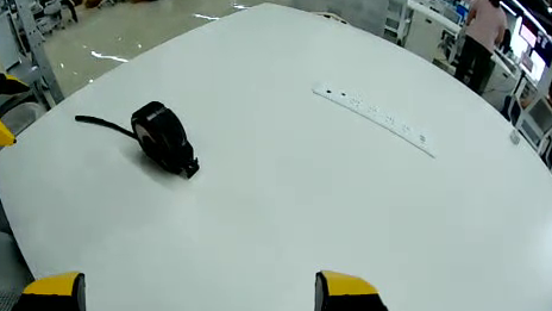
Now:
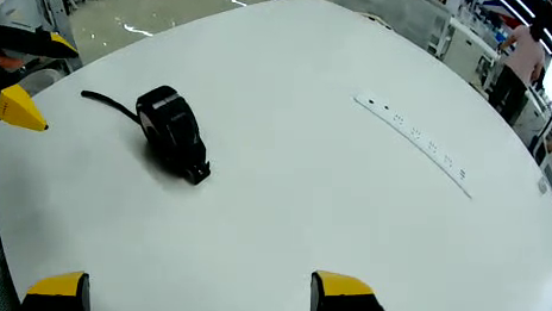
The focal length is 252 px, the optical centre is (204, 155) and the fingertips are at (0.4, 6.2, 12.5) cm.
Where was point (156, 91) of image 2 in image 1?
[147, 106]
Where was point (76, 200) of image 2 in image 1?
[88, 207]
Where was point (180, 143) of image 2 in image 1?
[172, 146]
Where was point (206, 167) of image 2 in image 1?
[195, 162]
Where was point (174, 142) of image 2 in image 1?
[168, 145]
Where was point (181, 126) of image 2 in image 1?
[172, 132]
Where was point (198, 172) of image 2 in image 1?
[189, 168]
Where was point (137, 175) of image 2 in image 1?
[137, 181]
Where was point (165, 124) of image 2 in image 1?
[159, 132]
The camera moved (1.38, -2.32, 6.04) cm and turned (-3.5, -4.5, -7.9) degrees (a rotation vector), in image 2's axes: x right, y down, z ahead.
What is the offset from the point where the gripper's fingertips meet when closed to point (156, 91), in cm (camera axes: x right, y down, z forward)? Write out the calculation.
Same point in image 1: (147, 106)
Lens distortion: small
With the camera's turn undone = (147, 106) rotated by (3.5, 4.5, 7.9) degrees = (175, 85)
Shift in x = 175 - 156 = 19 px
Pixels from centre = 175 - 204 = -29 px
Depth = (focal length × move right - pixels from centre × move ahead) / shift = (252 × 1.38 - (-29) × 6.04) / 19 = (347.76 - (-175.16)) / 19 = 522.92 / 19 = 27.5 cm
Right of the camera ≈ -5.4 cm
Down from the camera ≈ -7.3 cm
Offset = (right, down, depth) - fingertips = (-5.4, -7.3, 27.5) - (0.4, 6.2, 12.5) = (-5.8, -13.5, 15.0) cm
Would closing now pinch that exact spot? no
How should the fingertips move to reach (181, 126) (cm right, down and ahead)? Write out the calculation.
Same point in image 1: (172, 132)
Lens distortion: small
With the camera's turn undone = (172, 132) rotated by (3.5, 4.5, 7.9) degrees = (196, 114)
Shift in x = 196 - 181 = 15 px
Pixels from centre = 196 - 204 = -8 px
Depth = (focal length × move right - pixels from centre × move ahead) / shift = (252 × 1.38 - (-8) × 6.04) / 15 = (347.76 - (-48.32)) / 15 = 396.08 / 15 = 26.4 cm
Right of the camera = (x - centre x) × depth / focal length = (181 - 204) × 26.4 / 252 = -2.4 cm
Down from the camera = (y - centre y) × depth / focal length = (126 - 155) × 26.4 / 252 = -3.0 cm
Offset = (right, down, depth) - fingertips = (-2.4, -3.0, 26.4) - (0.4, 6.2, 12.5) = (-2.8, -9.2, 13.9) cm
Would closing now pinch that exact spot? no
